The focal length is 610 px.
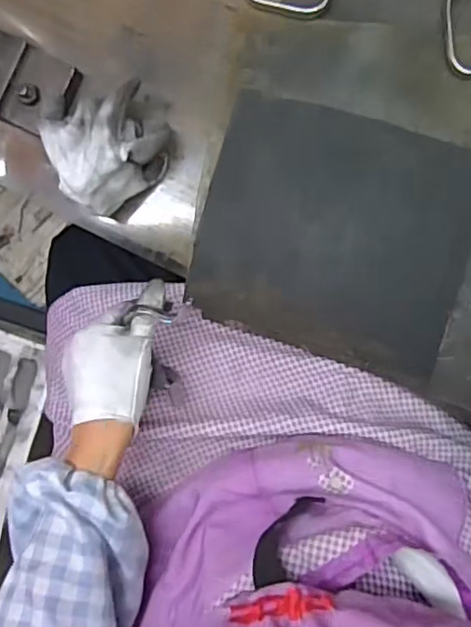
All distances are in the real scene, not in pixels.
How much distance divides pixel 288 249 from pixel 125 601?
0.284 m

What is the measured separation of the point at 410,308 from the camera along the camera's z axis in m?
0.471

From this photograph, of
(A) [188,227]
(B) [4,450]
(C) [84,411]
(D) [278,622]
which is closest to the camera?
(D) [278,622]

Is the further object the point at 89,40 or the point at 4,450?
the point at 4,450

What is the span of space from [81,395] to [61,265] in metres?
0.230

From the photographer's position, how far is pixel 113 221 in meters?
0.493

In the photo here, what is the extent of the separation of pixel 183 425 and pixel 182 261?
14.7 cm

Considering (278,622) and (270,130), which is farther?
(270,130)

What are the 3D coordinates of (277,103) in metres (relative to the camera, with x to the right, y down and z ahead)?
(0.033, -0.166, 0.471)

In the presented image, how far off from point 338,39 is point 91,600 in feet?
1.465

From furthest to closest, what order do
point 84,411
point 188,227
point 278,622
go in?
point 188,227 > point 84,411 > point 278,622

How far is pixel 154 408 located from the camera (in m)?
0.540

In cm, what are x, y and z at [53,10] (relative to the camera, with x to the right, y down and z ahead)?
(-15.0, -25.1, 49.4)

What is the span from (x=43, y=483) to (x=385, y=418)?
273 millimetres

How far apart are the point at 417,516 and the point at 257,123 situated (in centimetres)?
31.6

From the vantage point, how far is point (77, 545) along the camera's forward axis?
410 mm

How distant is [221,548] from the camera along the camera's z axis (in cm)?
45.3

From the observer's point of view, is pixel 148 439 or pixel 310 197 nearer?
pixel 310 197

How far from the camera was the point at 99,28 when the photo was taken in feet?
1.620

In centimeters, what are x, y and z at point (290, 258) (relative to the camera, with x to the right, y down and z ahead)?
(4.4, -4.4, 47.6)

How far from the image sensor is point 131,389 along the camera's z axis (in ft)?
1.469

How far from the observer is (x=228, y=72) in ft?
1.594

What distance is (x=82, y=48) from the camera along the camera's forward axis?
49.3cm
